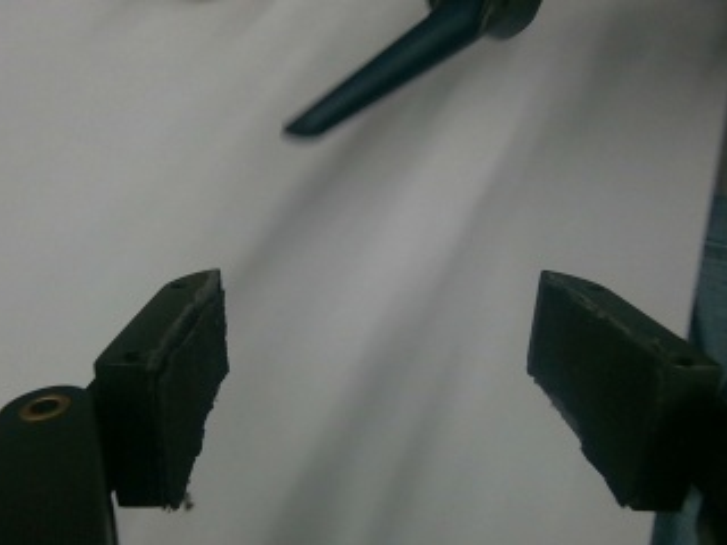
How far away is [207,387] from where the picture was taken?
0.089 meters

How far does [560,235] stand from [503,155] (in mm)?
52

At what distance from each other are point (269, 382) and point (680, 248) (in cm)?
19.5

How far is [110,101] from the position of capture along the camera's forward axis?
0.920 feet

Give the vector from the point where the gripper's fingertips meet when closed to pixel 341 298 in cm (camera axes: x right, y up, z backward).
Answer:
(-1.3, -0.4, -10.7)

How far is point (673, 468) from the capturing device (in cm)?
7.4

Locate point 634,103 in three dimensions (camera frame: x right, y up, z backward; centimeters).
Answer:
(14.7, 9.2, -27.4)

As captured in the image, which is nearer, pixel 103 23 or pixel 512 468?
pixel 512 468

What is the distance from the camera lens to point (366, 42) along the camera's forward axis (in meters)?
0.300

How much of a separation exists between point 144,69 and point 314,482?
0.257 meters

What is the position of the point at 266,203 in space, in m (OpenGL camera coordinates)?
(-0.049, 0.035, -0.245)

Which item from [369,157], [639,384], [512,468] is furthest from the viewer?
[369,157]

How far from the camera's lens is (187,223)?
239mm

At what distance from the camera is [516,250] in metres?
0.232

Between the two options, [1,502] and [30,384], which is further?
[30,384]

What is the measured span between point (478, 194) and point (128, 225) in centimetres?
17.4

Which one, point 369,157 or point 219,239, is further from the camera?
point 369,157

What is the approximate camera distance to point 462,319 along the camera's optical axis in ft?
0.710

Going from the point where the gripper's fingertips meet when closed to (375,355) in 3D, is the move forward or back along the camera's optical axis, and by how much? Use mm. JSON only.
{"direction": "forward", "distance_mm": 95}

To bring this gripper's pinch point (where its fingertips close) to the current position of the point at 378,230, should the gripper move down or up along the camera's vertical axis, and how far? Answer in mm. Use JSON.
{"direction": "up", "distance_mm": 28}

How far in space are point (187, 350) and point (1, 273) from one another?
20.8cm

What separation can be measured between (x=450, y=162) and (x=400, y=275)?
0.233 ft

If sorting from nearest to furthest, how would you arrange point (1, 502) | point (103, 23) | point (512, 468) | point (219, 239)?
point (1, 502) < point (512, 468) < point (219, 239) < point (103, 23)

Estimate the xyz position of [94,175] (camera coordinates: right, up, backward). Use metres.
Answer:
(-0.143, 0.051, -0.254)

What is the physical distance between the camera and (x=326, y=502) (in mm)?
182

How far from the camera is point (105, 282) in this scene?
224mm

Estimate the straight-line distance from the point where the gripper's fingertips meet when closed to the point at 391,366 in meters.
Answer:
0.098
